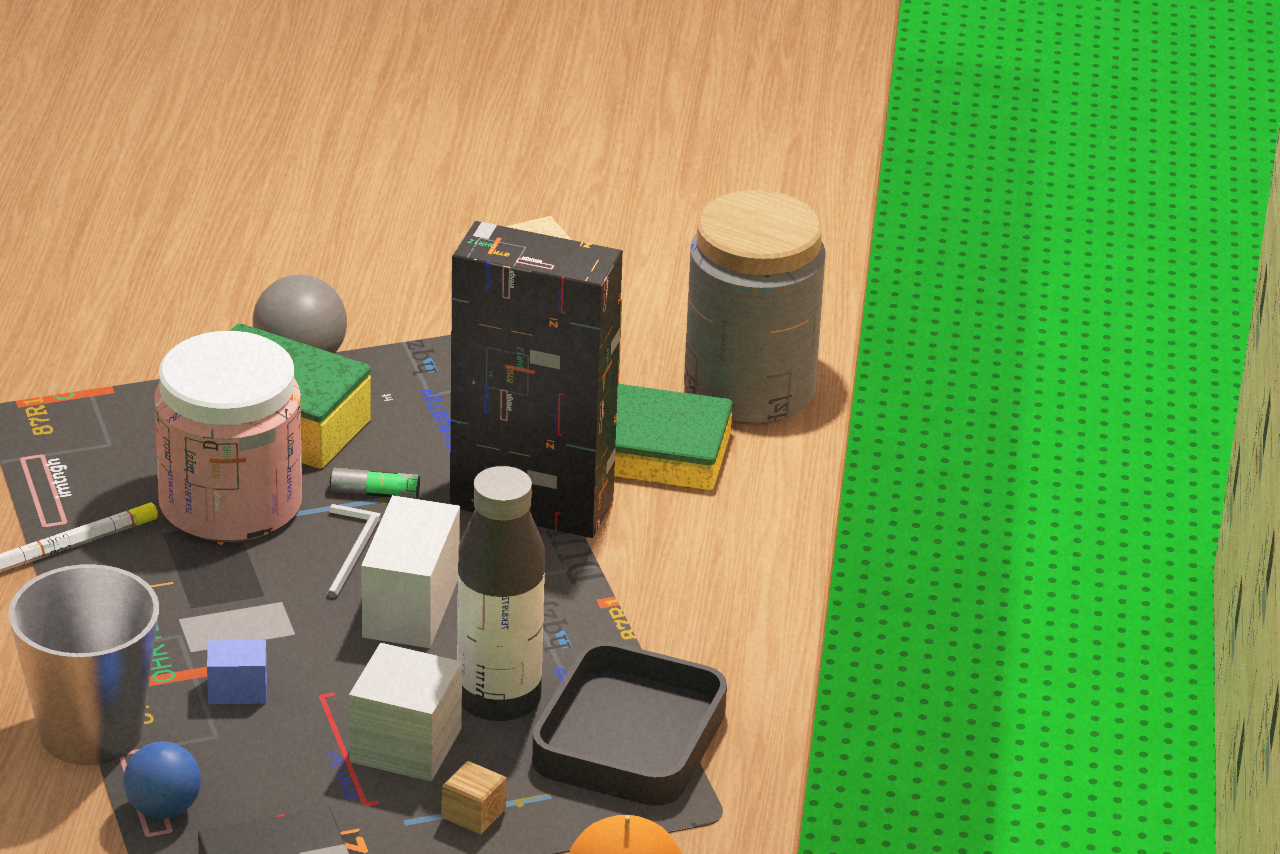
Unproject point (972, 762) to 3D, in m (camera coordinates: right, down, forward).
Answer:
(0.264, 0.266, 3.193)

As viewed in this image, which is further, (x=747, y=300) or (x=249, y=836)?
(x=747, y=300)

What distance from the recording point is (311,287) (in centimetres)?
239.7

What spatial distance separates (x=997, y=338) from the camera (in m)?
3.68

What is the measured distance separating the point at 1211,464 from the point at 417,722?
1566 millimetres

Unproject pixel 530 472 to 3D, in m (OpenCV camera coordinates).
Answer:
(-0.062, 0.026, 2.283)

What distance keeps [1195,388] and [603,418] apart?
4.799 feet

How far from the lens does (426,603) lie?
2193 mm

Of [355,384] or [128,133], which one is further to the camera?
[128,133]

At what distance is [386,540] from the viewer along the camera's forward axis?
7.239 feet

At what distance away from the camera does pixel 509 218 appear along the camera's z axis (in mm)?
2571

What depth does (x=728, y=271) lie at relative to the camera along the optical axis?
7.664 ft

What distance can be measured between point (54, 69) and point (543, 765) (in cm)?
79.4

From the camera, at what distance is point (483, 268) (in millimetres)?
2213

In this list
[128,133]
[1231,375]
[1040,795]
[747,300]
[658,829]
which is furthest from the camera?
[1231,375]

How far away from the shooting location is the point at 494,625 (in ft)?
6.97

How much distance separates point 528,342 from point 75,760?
1.126 feet
